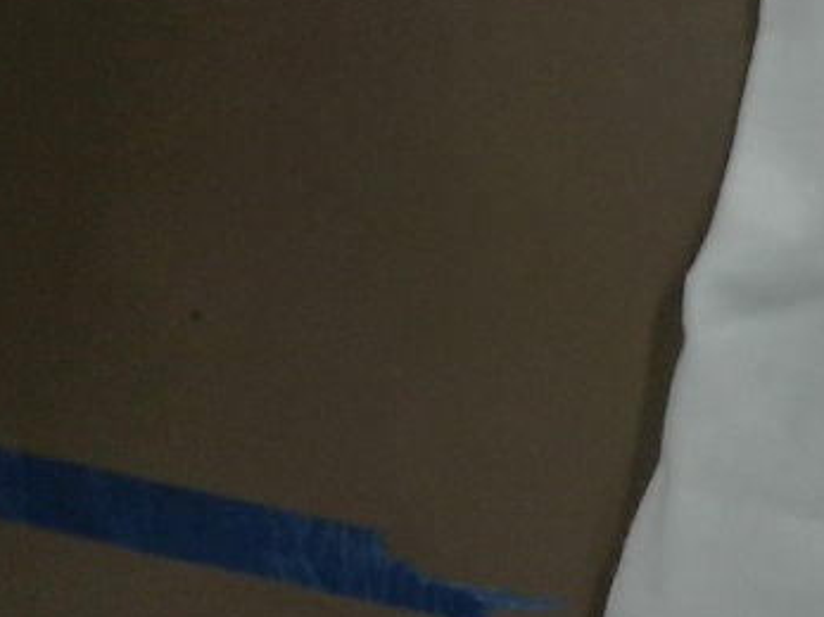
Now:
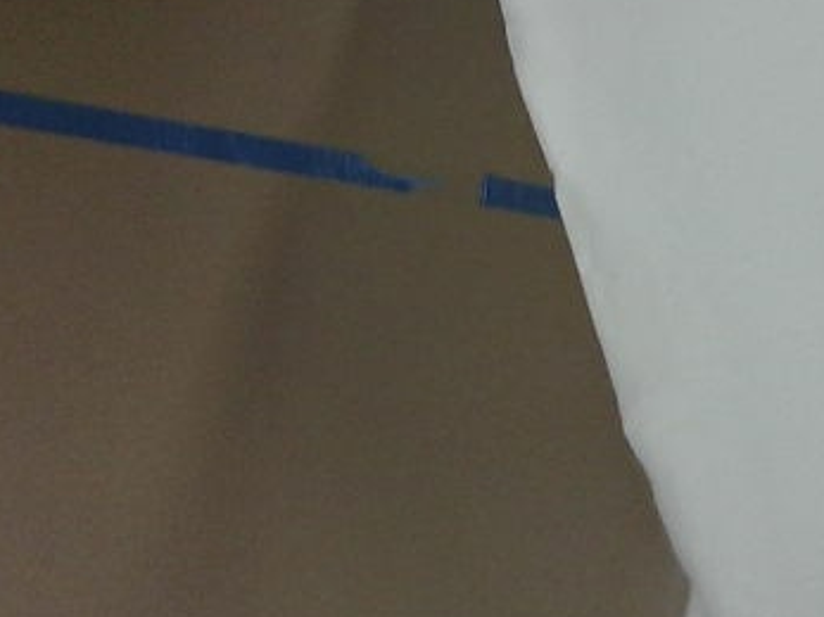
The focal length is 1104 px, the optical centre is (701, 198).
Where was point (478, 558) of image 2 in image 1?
out of view
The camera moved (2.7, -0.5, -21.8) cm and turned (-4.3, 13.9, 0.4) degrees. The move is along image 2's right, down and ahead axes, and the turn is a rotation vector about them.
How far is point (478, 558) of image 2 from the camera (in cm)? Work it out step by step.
Match in image 1: out of view, so can't triangulate
Depth by eye: about 36.6 cm
